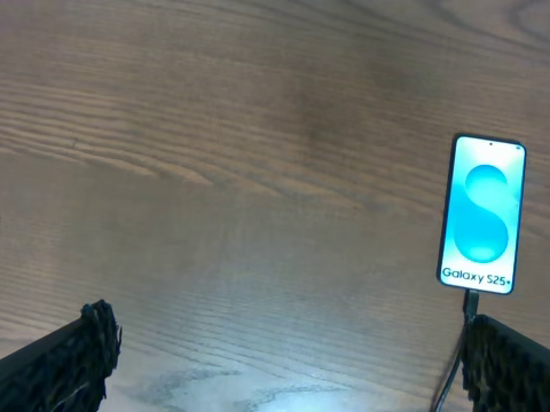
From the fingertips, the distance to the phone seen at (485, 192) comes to three hundred fifty-one millimetres.
